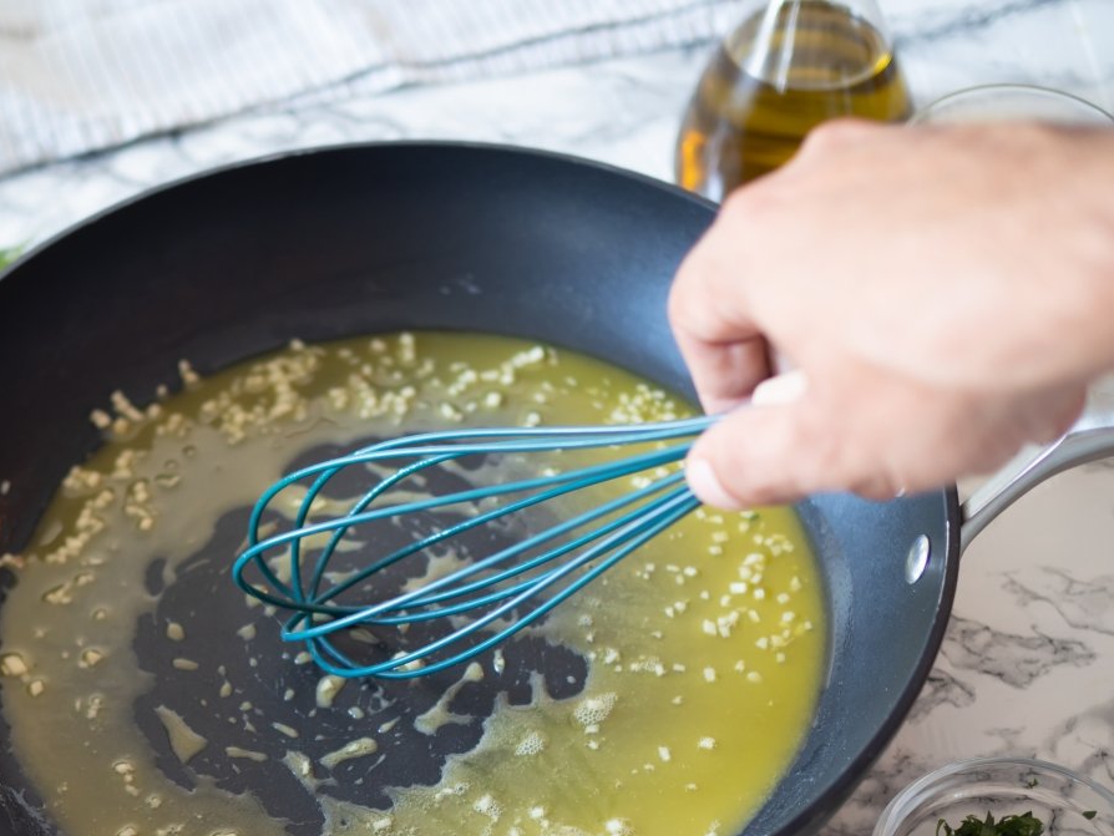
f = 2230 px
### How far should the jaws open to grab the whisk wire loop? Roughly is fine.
0.06 m

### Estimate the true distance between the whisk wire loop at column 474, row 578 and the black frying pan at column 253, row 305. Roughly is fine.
0.11 m

